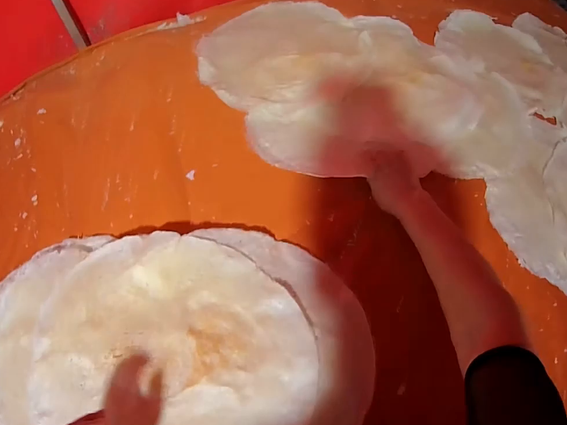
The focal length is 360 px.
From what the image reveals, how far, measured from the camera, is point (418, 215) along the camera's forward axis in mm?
409

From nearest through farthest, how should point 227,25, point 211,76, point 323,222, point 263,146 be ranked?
point 323,222 < point 263,146 < point 211,76 < point 227,25

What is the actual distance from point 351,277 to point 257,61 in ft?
1.520

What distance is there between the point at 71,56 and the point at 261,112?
0.575m

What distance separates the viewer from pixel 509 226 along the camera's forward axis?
19.76 inches

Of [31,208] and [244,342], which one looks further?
[31,208]

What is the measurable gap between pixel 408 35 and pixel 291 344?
69.3cm

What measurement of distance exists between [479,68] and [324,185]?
0.512 m

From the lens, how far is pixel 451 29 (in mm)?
761

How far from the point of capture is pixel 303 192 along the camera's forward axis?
1.779 ft

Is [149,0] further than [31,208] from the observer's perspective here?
Yes

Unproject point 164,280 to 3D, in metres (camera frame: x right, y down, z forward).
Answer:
(-0.154, 0.090, 0.442)

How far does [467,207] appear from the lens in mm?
524

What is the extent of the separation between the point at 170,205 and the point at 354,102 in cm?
36.7

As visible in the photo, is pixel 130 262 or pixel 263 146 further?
pixel 263 146

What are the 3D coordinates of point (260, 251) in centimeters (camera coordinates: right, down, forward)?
(-3.2, 5.3, 48.4)

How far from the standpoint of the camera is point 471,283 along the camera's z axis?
12.29 inches

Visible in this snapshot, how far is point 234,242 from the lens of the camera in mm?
482

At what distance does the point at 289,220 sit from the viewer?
522mm

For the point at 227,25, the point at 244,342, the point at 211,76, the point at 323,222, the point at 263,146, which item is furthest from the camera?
the point at 227,25

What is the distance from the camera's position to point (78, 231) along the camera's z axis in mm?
499

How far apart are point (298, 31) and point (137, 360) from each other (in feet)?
2.309

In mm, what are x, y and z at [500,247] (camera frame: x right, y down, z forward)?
(345, 57, 487)
